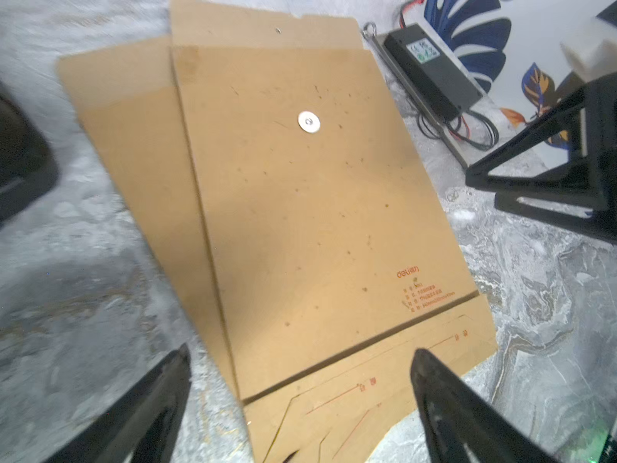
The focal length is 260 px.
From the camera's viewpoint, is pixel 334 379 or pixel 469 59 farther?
pixel 469 59

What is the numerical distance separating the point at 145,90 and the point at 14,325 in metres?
0.19

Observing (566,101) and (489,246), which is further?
(489,246)

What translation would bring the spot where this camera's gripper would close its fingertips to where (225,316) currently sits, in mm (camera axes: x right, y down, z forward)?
(-60, 13, 98)

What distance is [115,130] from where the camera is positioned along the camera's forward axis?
0.21 meters

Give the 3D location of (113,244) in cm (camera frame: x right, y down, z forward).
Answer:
(-14.4, 0.9, 18.8)

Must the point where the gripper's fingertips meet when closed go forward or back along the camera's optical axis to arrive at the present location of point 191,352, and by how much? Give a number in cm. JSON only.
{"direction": "forward", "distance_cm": 8.8}

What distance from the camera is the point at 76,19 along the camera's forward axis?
225 mm

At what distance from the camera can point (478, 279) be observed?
29.1cm

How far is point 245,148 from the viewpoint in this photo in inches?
9.41

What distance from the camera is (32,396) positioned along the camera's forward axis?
0.15 metres

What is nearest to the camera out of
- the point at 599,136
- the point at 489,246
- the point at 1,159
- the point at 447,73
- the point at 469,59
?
the point at 1,159

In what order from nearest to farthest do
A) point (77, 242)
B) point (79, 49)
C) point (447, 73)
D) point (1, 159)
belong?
point (1, 159) → point (77, 242) → point (79, 49) → point (447, 73)

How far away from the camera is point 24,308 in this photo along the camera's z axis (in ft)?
0.54

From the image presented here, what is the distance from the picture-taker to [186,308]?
190 mm

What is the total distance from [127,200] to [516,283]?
40.1cm

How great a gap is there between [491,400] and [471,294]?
0.09 m

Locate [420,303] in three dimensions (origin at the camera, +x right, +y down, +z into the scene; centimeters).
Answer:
(10.5, 6.3, 25.1)

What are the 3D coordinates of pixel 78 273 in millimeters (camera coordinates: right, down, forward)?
(-160, 27, 177)

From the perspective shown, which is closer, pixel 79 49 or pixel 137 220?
pixel 137 220

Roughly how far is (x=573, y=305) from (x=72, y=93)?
56.0 centimetres

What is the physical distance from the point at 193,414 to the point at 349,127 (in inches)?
10.95

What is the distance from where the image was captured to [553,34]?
0.38 m

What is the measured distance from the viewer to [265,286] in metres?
0.21

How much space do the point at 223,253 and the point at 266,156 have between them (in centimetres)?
9.5

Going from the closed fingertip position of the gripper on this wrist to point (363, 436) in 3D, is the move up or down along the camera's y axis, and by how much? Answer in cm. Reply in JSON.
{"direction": "down", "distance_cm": 9.9}

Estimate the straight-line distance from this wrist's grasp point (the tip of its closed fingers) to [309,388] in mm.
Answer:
121
